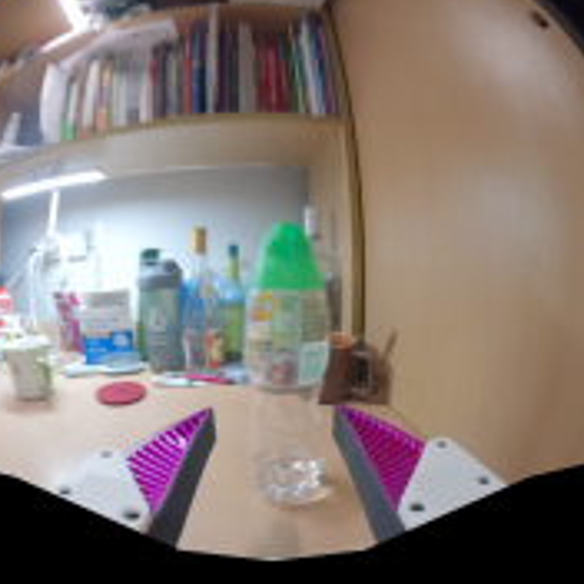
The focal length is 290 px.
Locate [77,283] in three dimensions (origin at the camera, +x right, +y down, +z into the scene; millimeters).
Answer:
(-650, -29, 711)

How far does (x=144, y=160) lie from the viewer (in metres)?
0.54

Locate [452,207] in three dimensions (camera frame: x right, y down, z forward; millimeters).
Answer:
(164, -86, 253)

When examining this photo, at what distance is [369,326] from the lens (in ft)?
1.53

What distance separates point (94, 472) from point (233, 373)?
1.424 ft

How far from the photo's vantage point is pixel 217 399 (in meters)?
0.41

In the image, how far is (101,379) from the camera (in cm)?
44.1

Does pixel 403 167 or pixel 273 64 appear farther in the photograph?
pixel 273 64

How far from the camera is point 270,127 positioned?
1.504ft

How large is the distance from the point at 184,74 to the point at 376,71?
350mm

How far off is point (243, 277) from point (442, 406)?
442mm

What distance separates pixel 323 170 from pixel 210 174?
13.99 inches

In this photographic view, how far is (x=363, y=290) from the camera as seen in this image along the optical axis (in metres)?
0.49

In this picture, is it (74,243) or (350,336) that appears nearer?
(350,336)

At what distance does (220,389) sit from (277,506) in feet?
0.91

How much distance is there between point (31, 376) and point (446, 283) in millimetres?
592

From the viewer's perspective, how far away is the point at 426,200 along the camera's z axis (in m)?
0.30

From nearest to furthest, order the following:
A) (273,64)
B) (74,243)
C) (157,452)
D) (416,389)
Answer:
(157,452) < (416,389) < (273,64) < (74,243)

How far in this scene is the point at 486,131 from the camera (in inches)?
7.14

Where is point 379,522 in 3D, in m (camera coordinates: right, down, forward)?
(0.031, 0.076, 0.070)

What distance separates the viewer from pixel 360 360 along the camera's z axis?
43.0 centimetres

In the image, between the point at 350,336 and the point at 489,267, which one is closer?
the point at 489,267

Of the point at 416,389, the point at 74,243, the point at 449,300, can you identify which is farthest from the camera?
the point at 74,243
